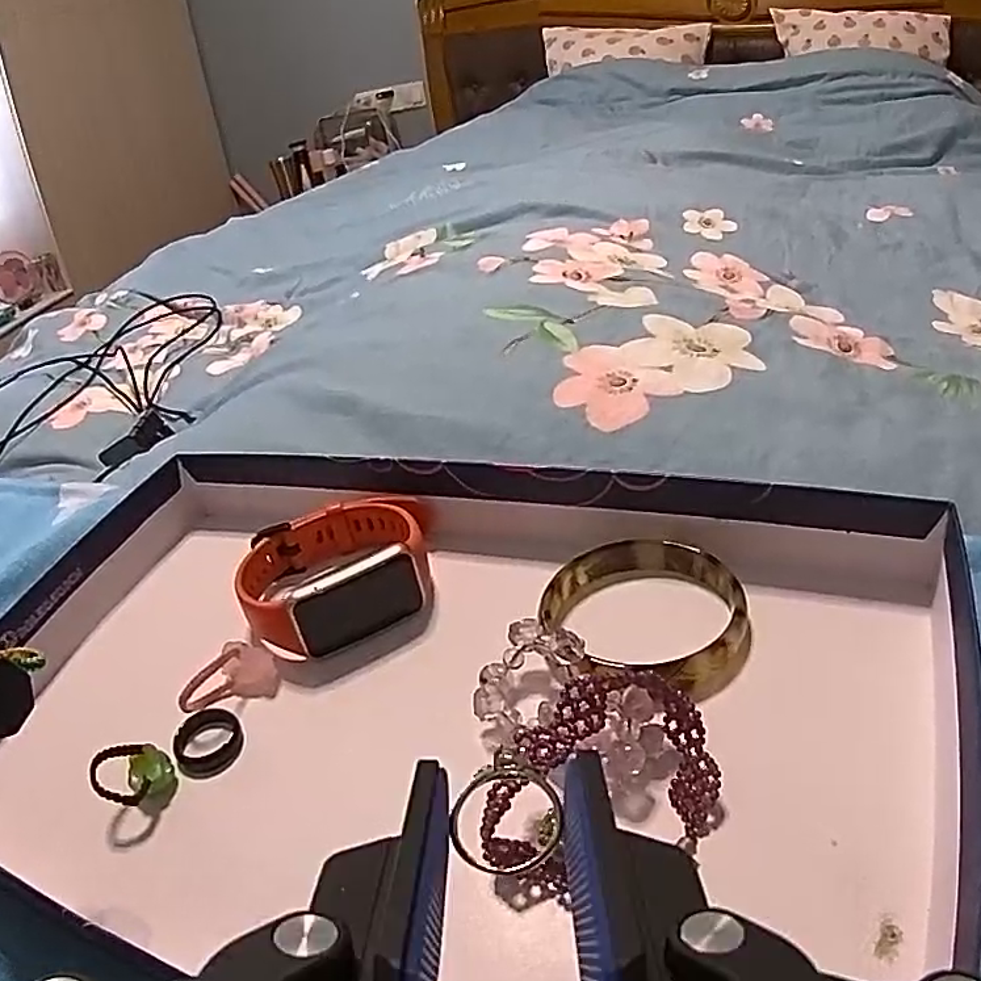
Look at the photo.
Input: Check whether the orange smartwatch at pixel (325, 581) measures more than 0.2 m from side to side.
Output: No.
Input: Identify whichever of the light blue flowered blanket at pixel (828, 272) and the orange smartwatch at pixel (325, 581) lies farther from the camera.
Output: light blue flowered blanket
